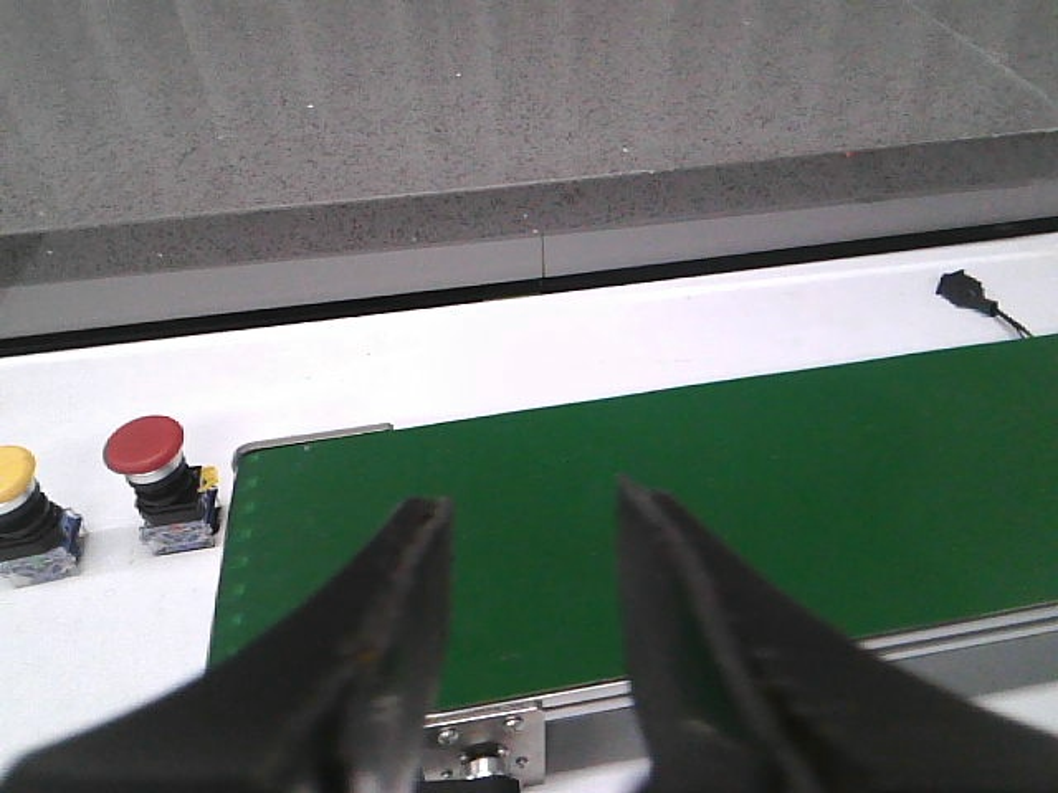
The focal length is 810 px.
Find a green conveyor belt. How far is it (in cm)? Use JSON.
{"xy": [886, 486], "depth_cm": 37.3}
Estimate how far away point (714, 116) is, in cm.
59.7
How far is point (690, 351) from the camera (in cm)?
55.0
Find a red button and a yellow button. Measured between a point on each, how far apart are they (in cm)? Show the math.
Red button: at (149, 441), depth ≈ 40.9 cm
Yellow button: at (17, 461), depth ≈ 40.4 cm
Difference across the image ≈ 6.3 cm
Depth difference = 40.9 - 40.4 = 0.5 cm
Distance = √(difference across the image² + depth difference²) = √(6.3² + 0.5²) = 6.3 cm
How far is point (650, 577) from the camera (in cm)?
10.6
